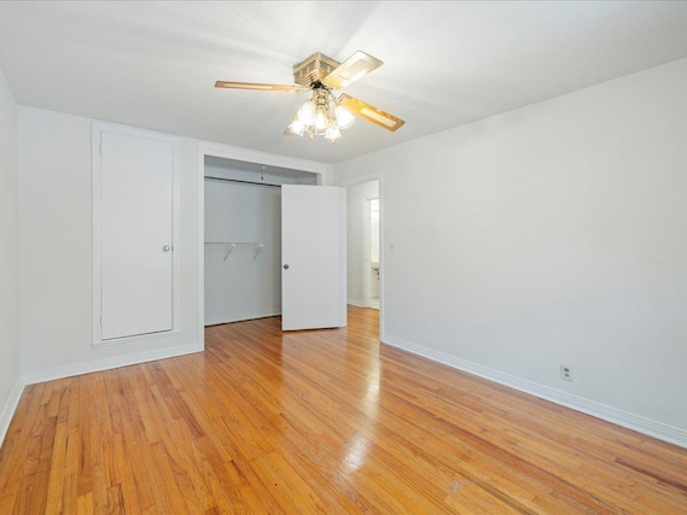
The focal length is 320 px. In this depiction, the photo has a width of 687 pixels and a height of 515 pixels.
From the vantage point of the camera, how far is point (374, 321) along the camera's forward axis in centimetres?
516

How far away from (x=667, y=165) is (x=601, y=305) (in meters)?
1.01

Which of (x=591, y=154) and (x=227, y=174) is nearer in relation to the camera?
(x=591, y=154)

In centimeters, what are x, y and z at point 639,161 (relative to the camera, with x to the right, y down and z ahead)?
(202, -66, 215)

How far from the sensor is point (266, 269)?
5.55 m

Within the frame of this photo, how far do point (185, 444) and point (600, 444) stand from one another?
2.61m

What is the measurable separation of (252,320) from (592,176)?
478cm

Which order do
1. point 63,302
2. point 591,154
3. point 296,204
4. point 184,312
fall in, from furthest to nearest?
point 296,204, point 184,312, point 63,302, point 591,154

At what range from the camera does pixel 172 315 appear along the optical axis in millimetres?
3562

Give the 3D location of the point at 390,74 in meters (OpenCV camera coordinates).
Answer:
(0.33, -1.27, 2.22)

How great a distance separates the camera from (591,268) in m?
2.38

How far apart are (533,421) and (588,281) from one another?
1115mm

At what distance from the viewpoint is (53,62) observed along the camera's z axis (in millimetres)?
2134

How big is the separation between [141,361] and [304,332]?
1951 mm

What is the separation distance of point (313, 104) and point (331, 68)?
262mm

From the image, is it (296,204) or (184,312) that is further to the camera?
(296,204)

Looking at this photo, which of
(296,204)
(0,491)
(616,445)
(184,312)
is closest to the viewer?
(0,491)

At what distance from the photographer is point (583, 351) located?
2.41 metres

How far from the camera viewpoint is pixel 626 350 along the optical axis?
222 centimetres

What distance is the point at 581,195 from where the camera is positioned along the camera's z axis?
242cm

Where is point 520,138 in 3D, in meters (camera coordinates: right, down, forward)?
(1.54, -1.04, 2.76)

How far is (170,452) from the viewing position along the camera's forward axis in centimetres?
192
